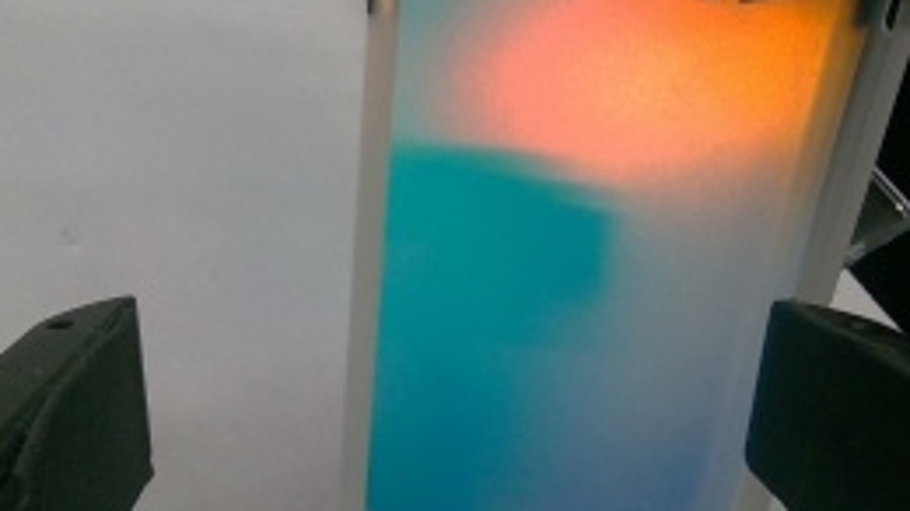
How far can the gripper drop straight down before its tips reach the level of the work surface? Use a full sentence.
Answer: The fingertips are 7.2 centimetres off the work surface.
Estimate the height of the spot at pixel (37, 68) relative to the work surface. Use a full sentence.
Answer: The spot at pixel (37, 68) is 0.0 centimetres above the work surface.
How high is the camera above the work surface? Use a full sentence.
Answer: The camera is 14.6 centimetres above the work surface.
